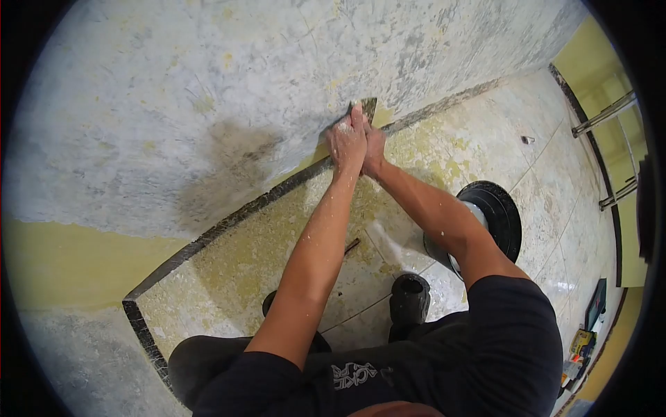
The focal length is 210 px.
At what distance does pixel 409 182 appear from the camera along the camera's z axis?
35.7 cm

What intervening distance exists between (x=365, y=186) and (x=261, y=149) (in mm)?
358

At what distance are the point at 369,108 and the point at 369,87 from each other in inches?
2.12

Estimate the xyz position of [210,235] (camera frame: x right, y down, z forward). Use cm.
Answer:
(-37.0, 8.1, 59.3)

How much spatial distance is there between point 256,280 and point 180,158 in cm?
46.9

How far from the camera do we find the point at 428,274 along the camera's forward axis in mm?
580

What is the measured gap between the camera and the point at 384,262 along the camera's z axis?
0.597m

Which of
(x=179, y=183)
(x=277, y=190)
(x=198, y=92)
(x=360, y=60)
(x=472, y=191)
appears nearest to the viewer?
(x=198, y=92)

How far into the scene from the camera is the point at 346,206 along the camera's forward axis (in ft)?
1.185

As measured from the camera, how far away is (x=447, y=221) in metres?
0.298

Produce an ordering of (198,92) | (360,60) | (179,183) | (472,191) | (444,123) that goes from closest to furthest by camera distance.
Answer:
(198,92) → (360,60) → (179,183) → (472,191) → (444,123)

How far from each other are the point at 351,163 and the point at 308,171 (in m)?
0.234

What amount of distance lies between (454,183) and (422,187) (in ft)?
1.243

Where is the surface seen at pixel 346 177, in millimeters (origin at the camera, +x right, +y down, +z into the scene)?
(31, -55, 368)

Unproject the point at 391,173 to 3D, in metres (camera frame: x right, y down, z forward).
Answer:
(0.117, -0.067, 0.381)

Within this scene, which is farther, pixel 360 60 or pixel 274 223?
pixel 274 223

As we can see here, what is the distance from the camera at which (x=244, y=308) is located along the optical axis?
0.607 metres

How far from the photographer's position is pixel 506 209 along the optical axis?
0.392 metres

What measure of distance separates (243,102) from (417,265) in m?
0.603

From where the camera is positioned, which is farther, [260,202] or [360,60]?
[260,202]

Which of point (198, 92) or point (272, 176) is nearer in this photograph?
point (198, 92)

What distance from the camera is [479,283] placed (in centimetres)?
19.9

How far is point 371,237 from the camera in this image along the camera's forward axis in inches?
24.06
